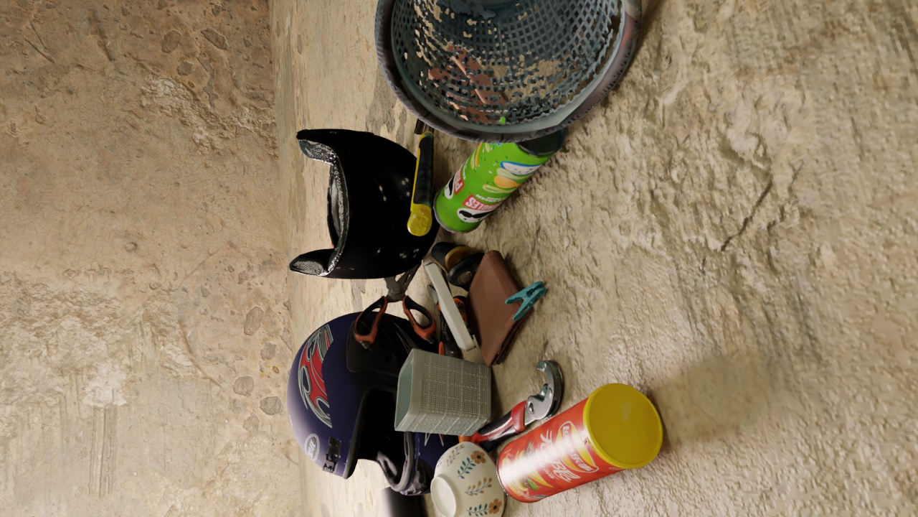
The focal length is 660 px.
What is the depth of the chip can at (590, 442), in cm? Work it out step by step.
Edge pixels: (497, 467), (659, 414)
Physical size parallel to the image plane ≈ 16.4 cm
Size in pixels = sqrt((659 - 497)^2 + (467 - 414)^2) = 170 px
Distance from the camera = focal length * physical size / size in pixels = 660 * 16.4 / 170 = 63.7 cm
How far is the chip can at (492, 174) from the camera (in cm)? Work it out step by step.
Edge pixels: (453, 232), (564, 128)
Physical size parallel to the image plane ≈ 18.0 cm
Size in pixels = sqrt((564 - 453)^2 + (232 - 128)^2) = 152 px
Distance from the camera = focal length * physical size / size in pixels = 660 * 18.0 / 152 = 78.2 cm
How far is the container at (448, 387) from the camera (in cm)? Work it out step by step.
Edge pixels: (396, 392), (491, 392)
Physical size parallel to the image plane ≈ 12.6 cm
Size in pixels = 491 - 396 = 95 px
Distance from the camera = focal length * physical size / size in pixels = 660 * 12.6 / 95 = 87.5 cm
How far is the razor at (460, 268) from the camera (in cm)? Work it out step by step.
Edge pixels: (430, 253), (476, 271)
Physical size parallel to the image plane ≈ 7.1 cm
Size in pixels = sqrt((476 - 430)^2 + (271 - 253)^2) = 49 px
Distance from the camera = focal length * physical size / size in pixels = 660 * 7.1 / 49 = 95.6 cm
